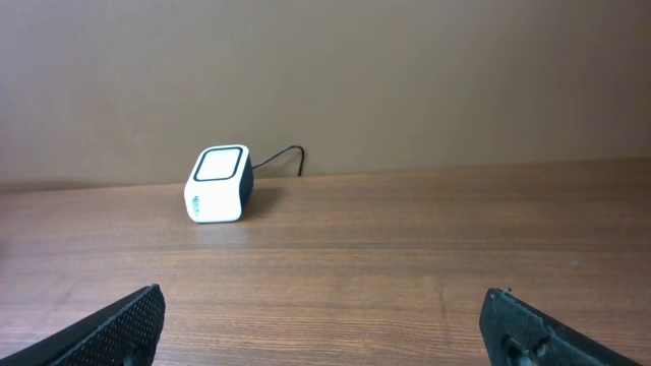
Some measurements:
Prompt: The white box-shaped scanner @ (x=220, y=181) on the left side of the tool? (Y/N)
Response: Y

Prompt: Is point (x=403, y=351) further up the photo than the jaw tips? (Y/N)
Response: N

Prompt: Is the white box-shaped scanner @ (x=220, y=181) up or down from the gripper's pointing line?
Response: down

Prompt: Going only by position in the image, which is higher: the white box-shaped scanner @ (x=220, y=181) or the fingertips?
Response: the white box-shaped scanner @ (x=220, y=181)

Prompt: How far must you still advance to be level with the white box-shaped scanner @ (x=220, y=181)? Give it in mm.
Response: 385

